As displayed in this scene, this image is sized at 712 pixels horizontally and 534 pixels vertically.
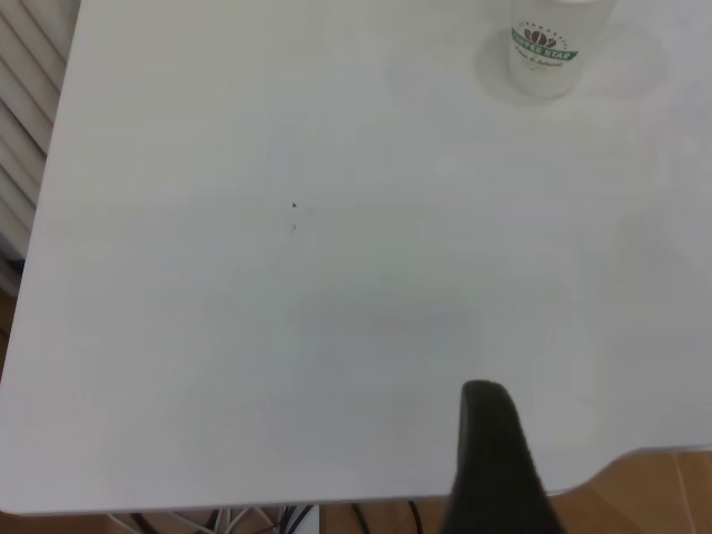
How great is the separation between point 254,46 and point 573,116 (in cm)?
29.6

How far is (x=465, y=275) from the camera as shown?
1.724 feet

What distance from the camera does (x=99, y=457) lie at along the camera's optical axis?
1.588 feet

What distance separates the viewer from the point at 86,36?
25.85 inches

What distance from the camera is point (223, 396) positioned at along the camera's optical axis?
0.50 m

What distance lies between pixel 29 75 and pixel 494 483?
34.25 inches

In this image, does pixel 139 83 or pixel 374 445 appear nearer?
pixel 374 445

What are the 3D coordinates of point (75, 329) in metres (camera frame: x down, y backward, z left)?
(0.042, -0.527, 0.221)

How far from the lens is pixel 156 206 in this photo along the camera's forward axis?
0.57 metres

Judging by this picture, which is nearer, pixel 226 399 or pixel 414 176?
pixel 226 399

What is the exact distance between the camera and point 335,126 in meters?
0.59

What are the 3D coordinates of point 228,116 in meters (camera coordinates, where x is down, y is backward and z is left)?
(-0.141, -0.605, 0.119)

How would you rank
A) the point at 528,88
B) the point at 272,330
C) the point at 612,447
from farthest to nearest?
1. the point at 528,88
2. the point at 272,330
3. the point at 612,447

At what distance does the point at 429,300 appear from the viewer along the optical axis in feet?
1.70

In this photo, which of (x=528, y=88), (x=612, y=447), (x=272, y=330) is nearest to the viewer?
(x=612, y=447)

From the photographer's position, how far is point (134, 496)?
0.47 m

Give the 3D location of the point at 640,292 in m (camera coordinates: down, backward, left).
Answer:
(0.013, -0.511, -0.206)

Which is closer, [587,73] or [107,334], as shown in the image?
[107,334]

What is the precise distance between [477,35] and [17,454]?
1.681 feet

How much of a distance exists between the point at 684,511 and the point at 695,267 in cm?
80.6

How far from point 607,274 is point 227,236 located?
0.981ft

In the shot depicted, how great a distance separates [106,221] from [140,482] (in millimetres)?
217

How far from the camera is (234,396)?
19.55 inches
